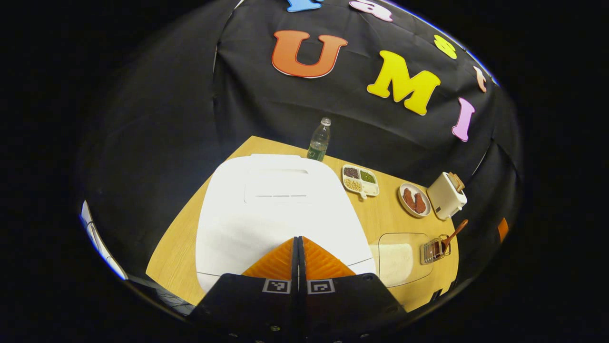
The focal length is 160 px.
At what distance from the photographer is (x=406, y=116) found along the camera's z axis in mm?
566

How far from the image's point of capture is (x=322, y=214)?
204 millimetres

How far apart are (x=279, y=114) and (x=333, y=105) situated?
0.26 m

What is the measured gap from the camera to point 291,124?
696mm

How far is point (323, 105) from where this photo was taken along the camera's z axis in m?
0.62

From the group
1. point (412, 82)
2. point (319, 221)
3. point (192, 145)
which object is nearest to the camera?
point (319, 221)

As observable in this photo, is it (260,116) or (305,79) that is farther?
(260,116)

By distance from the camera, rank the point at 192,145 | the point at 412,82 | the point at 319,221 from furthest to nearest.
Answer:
the point at 192,145
the point at 412,82
the point at 319,221

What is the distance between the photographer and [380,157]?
2.440 ft

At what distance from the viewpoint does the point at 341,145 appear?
29.23 inches

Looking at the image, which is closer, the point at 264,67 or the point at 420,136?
the point at 264,67

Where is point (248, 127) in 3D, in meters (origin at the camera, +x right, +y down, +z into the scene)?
(-0.288, -0.276, 0.728)

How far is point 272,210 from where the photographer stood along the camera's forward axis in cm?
19.6

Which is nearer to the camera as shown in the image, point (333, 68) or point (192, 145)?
point (333, 68)

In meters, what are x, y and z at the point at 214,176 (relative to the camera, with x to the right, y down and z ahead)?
(-0.146, 0.004, 0.219)

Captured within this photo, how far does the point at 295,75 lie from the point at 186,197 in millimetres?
907

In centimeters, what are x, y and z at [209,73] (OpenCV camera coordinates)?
(-44.2, -53.4, 45.0)

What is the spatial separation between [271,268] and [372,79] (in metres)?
0.77

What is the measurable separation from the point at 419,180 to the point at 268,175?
0.96m

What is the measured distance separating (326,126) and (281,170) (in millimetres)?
263

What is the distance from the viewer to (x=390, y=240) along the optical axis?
13.68 inches

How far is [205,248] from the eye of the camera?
0.13 meters

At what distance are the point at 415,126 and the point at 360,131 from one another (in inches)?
12.13
